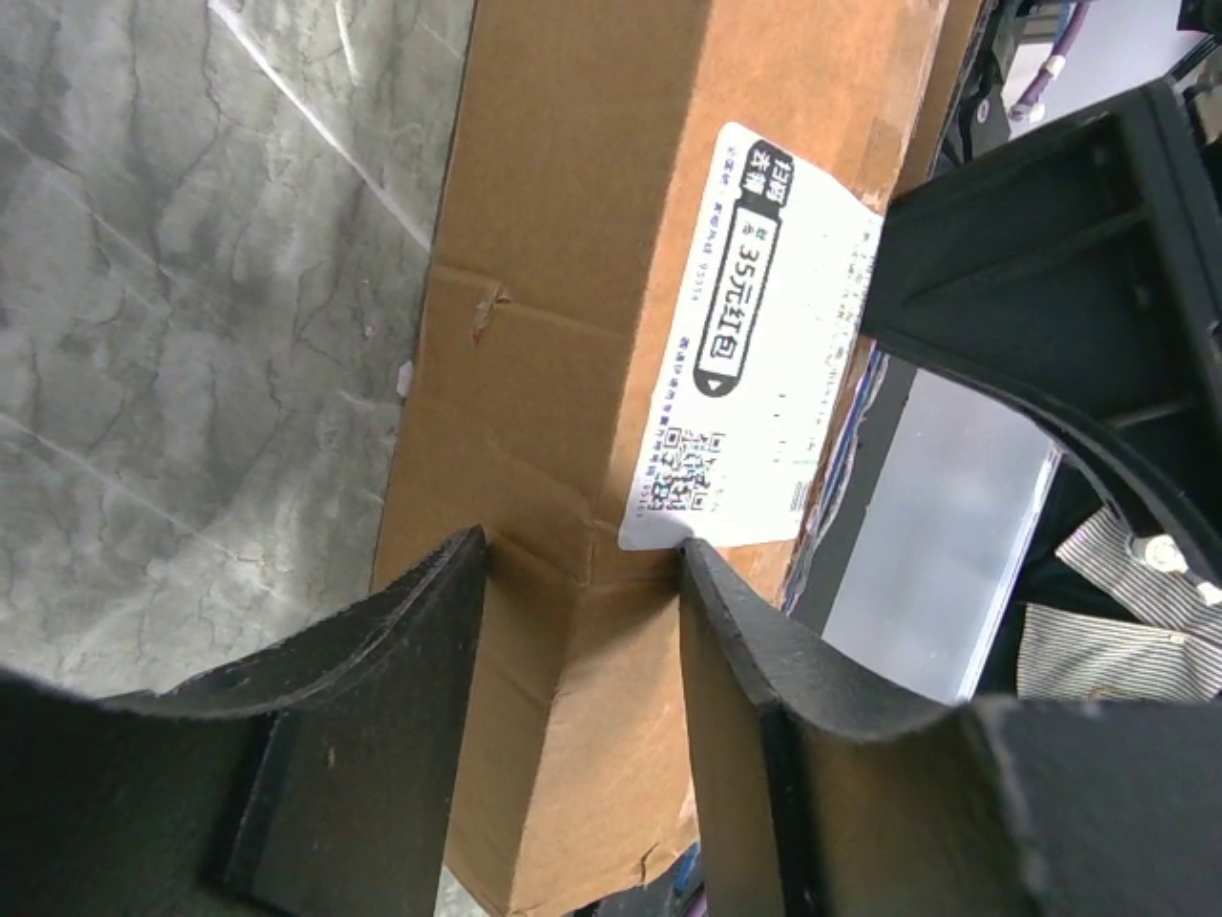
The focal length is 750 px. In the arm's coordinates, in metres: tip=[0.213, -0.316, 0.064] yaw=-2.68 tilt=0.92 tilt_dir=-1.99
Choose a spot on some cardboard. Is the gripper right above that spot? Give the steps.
Cardboard: pixel (596, 109)
Where the gripper would land: (578, 552)
Error right in the picture ≈ 0.007 m
Error up in the picture ≈ 0.081 m
Picture right, in the arm's axes = (cos(yaw), sin(yaw)) = (cos(-2.68), sin(-2.68)) = (-0.895, -0.445)
Picture up, in the arm's axes = (-sin(yaw), cos(yaw)) = (0.445, -0.895)
Move = error right × picture right + error up × picture up = 0.007 × (-0.895, -0.445) + 0.081 × (0.445, -0.895) = (0.030, -0.076) m
New position = tip + move = (0.213, -0.316) + (0.030, -0.076) = (0.243, -0.392) m
Length of the move = √(0.030² + (-0.076)²) = 0.082 m
Lined up (within 0.02 m)? 0.082 ≥ 0.02, so no
